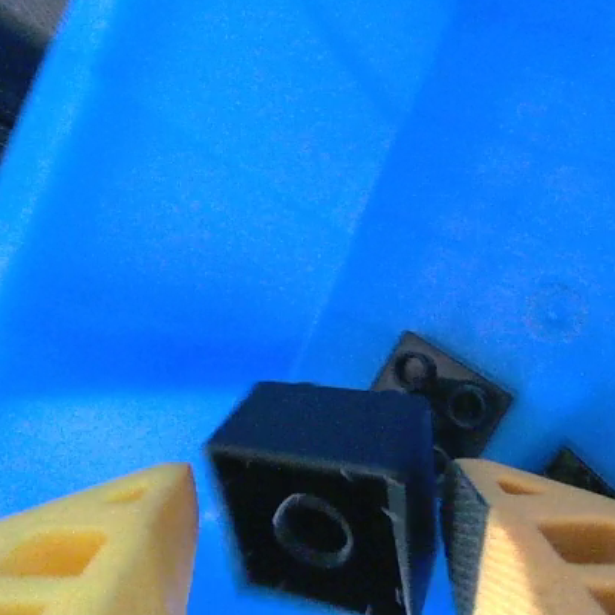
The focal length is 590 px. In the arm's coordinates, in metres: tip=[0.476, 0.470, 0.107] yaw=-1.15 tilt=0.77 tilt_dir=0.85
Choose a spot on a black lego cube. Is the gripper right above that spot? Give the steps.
Black lego cube: at (323, 468)
Where the gripper would land: (320, 494)
Gap right in the image ~ 0.005 m
Gap up in the image ~ 0.006 m
Image right, in the arm's axes = (cos(yaw), sin(yaw)) = (cos(-1.15), sin(-1.15)) = (0.408, -0.913)
Image up, in the arm's axes = (-sin(yaw), cos(yaw)) = (0.913, 0.408)
Move = gap right * image right + gap up * image up = 0.005 * (0.408, -0.913) + 0.006 * (0.913, 0.408) = (0.008, -0.002) m
Target = tip + move = (0.476, 0.470) + (0.008, -0.002) = (0.484, 0.468) m
Distance to move = sqrt(0.008**2 + (-0.002)**2) = 0.008 m
Lined up (within 0.02 m)? 0.008 < 0.02, so yes
